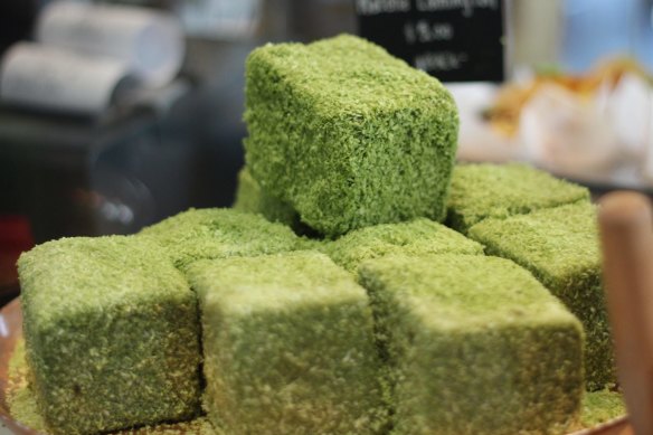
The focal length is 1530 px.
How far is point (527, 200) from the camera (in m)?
0.51
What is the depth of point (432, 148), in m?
0.48
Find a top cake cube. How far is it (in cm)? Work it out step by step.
Pixel: (348, 133)
Edges: (247, 84), (448, 185)
Size in pixels = √((448 - 247)² + (185 - 84)²) = 225 px
Actual size ≈ 7.0 cm
Depth = focal length × actual size / size in pixels = 1530 × 7.0 / 225 = 47.6 cm
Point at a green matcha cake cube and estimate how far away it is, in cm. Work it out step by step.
Pixel: (473, 347)
Edges: (359, 277), (578, 409)
Size in pixels = √((578 - 359)² + (409 - 277)²) = 256 px
Actual size ≈ 7.0 cm
Depth = focal length × actual size / size in pixels = 1530 × 7.0 / 256 = 41.8 cm
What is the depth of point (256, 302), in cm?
41.6
